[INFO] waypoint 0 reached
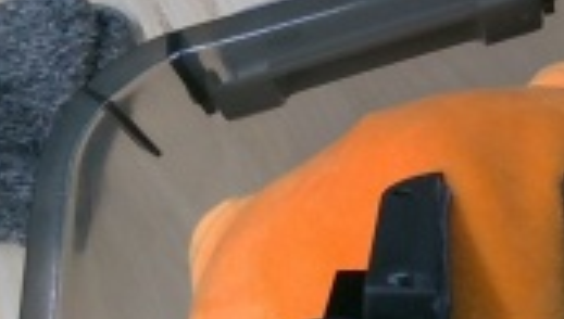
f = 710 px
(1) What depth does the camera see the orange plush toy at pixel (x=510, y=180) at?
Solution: 4.1 inches
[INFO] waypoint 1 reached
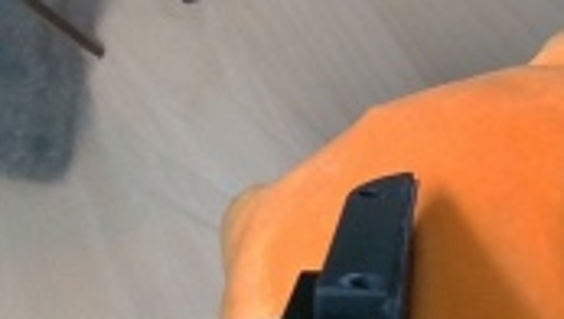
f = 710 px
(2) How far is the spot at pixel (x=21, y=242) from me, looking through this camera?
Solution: 11.6 inches
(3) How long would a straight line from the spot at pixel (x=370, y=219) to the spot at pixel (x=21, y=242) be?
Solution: 9.1 inches
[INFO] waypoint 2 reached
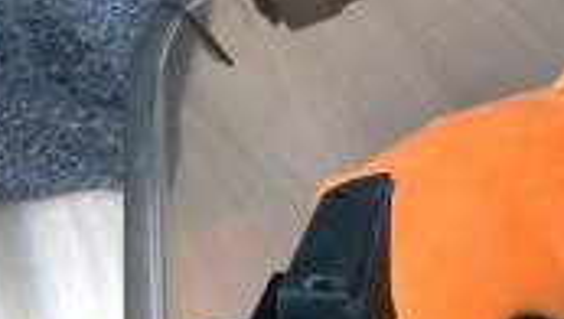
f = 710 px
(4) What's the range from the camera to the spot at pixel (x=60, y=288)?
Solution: 13.8 inches
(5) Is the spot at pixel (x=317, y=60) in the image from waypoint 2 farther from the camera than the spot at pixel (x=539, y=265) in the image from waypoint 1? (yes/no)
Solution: yes
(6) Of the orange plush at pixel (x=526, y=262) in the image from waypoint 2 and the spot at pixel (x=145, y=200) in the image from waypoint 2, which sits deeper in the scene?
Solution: the spot at pixel (x=145, y=200) in the image from waypoint 2
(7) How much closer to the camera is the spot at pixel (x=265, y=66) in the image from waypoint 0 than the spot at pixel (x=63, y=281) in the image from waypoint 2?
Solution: 6.3 inches
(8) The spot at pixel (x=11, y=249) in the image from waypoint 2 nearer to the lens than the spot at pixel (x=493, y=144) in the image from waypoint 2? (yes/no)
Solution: no
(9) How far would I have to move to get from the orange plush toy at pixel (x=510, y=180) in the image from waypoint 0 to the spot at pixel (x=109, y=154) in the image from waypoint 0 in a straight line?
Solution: 4.4 inches
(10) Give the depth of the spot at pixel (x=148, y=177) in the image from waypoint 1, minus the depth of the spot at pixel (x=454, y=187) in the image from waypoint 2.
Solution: 4.6 inches
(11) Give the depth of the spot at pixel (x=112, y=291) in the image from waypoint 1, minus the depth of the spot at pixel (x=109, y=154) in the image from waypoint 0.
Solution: 3.2 inches
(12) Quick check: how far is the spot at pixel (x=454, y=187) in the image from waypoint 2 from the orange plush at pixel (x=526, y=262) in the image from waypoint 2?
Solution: 1.1 inches
